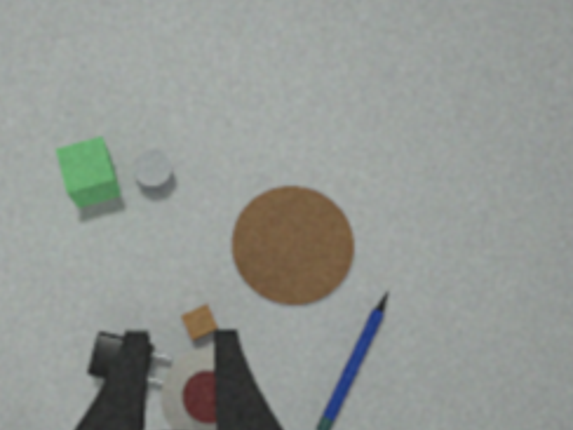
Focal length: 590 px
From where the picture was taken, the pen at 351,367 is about 18.2 in away.
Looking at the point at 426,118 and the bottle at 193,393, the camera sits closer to the bottle at 193,393.
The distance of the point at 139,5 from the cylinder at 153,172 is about 6.9 in.
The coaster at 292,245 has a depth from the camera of 19.5 in.
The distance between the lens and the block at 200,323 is 17.8 in.
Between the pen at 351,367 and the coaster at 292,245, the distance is 4.3 in.
